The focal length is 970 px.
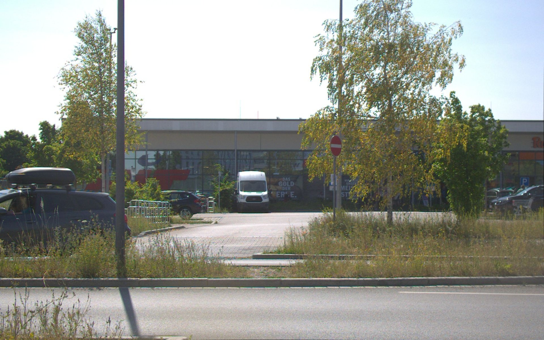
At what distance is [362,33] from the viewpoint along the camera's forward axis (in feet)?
95.6

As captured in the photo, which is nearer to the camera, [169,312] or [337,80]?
[169,312]

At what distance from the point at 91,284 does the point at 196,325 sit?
3.69m

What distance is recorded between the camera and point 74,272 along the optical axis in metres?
14.4

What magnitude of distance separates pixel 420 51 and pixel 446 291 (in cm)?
1582

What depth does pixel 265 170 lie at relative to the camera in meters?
64.0

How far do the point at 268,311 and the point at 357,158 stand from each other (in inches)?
648

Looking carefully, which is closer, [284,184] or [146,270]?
[146,270]

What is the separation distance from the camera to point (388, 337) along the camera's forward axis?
991 cm

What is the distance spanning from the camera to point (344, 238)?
2219 centimetres

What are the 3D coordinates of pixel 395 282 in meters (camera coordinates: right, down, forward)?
(1.81, 1.66, 13.98)

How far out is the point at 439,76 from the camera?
29.2 meters

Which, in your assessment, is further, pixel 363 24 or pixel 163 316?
pixel 363 24

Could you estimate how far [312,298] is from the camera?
41.8 ft

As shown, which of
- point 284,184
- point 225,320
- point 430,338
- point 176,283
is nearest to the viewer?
point 430,338

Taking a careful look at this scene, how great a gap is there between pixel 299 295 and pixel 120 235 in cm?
451

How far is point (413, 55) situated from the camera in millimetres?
29312

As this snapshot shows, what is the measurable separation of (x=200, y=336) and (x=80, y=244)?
4.72 metres

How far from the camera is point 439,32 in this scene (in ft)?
94.0

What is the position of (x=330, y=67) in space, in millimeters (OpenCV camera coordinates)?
(1845, -2991, 29574)

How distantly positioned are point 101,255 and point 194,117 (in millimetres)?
55483

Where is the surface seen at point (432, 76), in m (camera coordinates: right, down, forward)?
(4.71, -2.60, 28.14)

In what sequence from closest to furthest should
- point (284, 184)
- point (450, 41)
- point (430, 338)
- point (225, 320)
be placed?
point (430, 338)
point (225, 320)
point (450, 41)
point (284, 184)
